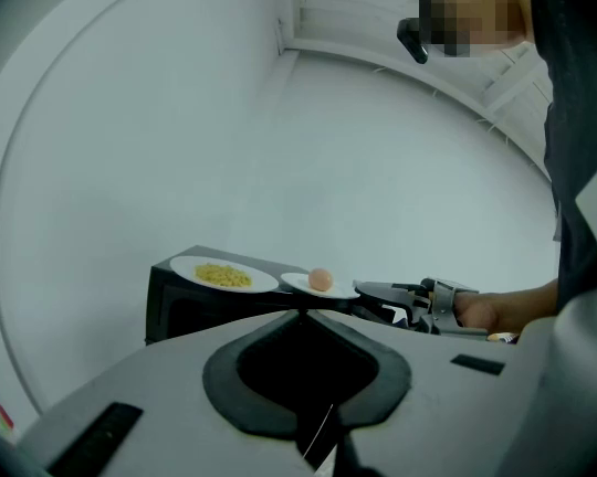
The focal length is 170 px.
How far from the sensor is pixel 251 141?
38.69 inches

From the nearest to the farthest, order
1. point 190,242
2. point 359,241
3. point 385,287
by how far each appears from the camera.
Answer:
point 385,287
point 190,242
point 359,241

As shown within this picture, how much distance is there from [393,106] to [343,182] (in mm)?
861

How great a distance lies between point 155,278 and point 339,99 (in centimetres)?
147.6

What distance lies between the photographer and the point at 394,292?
0.225 meters

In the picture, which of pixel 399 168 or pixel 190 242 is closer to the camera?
pixel 190 242

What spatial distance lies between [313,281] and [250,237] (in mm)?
753

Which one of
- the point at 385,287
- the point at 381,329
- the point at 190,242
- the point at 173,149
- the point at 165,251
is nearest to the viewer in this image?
the point at 381,329

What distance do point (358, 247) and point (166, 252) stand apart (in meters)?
0.995

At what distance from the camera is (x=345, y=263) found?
0.960 m

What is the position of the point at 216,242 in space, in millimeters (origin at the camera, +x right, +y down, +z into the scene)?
(-489, 26, 936)

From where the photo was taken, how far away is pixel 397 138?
0.989 metres

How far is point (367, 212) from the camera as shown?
0.970 m

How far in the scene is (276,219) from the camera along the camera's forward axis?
0.980 m

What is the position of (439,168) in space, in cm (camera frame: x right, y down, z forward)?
(107.1, -52.2, 97.0)

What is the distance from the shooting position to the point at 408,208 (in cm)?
96.5

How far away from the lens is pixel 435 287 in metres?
0.185

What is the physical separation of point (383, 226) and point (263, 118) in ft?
3.559

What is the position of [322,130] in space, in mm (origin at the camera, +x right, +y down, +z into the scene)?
(160, -737, 1003)

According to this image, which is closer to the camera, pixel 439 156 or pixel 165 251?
pixel 165 251

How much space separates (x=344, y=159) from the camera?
989 millimetres

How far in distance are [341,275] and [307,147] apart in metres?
0.841

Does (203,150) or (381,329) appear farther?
(203,150)
